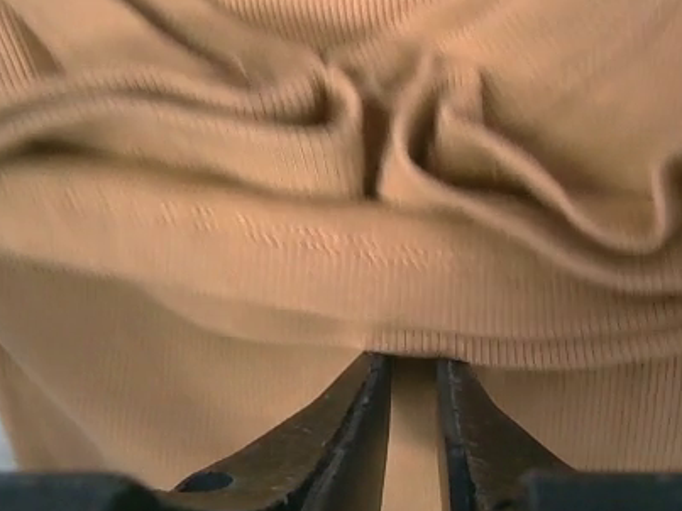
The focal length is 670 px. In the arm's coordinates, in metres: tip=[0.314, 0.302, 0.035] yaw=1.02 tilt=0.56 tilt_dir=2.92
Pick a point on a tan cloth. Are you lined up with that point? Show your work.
Tan cloth: pixel (283, 126)
Spot straight below the gripper: (410, 361)
Gap right in the image ≈ -0.021 m
Gap up in the image ≈ 0.053 m
Image right, in the arm's axes = (cos(yaw), sin(yaw)) = (cos(1.02), sin(1.02)) = (0.523, 0.852)
Image up, in the arm's axes = (-sin(yaw), cos(yaw)) = (-0.852, 0.523)
Move = gap right · image right + gap up · image up = -0.021 · (0.523, 0.852) + 0.053 · (-0.852, 0.523) = (-0.056, 0.010) m
New position = tip + move = (0.314, 0.302) + (-0.056, 0.010) = (0.258, 0.312) m
Distance to move = √((-0.056)² + 0.010²) = 0.057 m
Lined up (within 0.02 m)? 0.057 ≥ 0.02, so no
